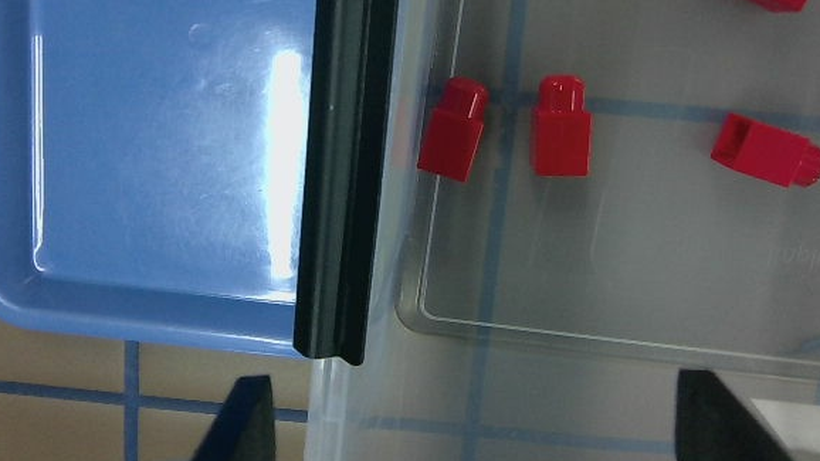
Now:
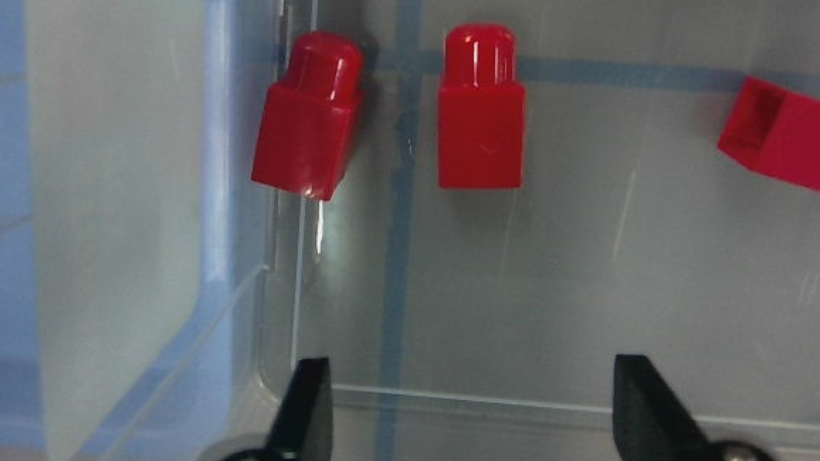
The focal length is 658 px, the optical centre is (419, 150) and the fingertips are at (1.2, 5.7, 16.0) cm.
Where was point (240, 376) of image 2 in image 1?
[390, 313]
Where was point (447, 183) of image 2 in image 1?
[541, 172]
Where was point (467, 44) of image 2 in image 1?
[554, 87]
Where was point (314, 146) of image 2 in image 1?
[459, 147]
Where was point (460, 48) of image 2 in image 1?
[549, 89]
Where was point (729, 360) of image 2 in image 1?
[724, 308]
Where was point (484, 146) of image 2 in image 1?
[566, 150]
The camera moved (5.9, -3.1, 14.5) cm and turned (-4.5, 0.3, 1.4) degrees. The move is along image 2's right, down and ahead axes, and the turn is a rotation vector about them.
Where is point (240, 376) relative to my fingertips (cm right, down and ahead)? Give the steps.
Match in image 1: (390, 313)
Lens distortion: small
Without the rotation = (390, 313) rotated by (4.5, -0.3, -1.4) degrees = (390, 260)
Shift in x = 390 - 240 = 150 px
Pixels from centre = 390 - 419 = -29 px
Depth = (focal length * move right - pixels from centre * move ahead) / shift = (658 * 5.9 - (-29) * 14.5) / 150 = (3882.2 - (-420.5)) / 150 = 4302.7 / 150 = 28.7 cm
Right of the camera = (x - centre x) * depth / focal length = (240 - 419) * 28.7 / 658 = -7.8 cm
Down from the camera = (y - centre y) * depth / focal length = (376 - 150) * 28.7 / 658 = 9.9 cm
From the fingertips = (right, down, depth) - fingertips = (-7.8, 9.9, 28.7) - (1.2, 5.7, 16.0) = (-9.0, 4.2, 12.7) cm
Between the fingers? no
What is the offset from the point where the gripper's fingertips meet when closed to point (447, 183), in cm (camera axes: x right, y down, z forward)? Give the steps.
Match in image 1: (541, 172)
Lens distortion: small
Without the rotation = (541, 172) rotated by (4.5, -0.3, -1.4) degrees = (537, 117)
Shift in x = 537 - 447 = 90 px
Pixels from centre = 537 - 419 = 118 px
Depth = (focal length * move right - pixels from centre * move ahead) / shift = (658 * 5.9 - 118 * 14.5) / 90 = (3882.2 - 1711) / 90 = 2171.2 / 90 = 24.1 cm
Right of the camera = (x - centre x) * depth / focal length = (447 - 419) * 24.1 / 658 = 1.0 cm
Down from the camera = (y - centre y) * depth / focal length = (183 - 150) * 24.1 / 658 = 1.2 cm
From the fingertips = (right, down, depth) - fingertips = (1.0, 1.2, 24.1) - (1.2, 5.7, 16.0) = (-0.2, -4.5, 8.1) cm
Between the fingers? no
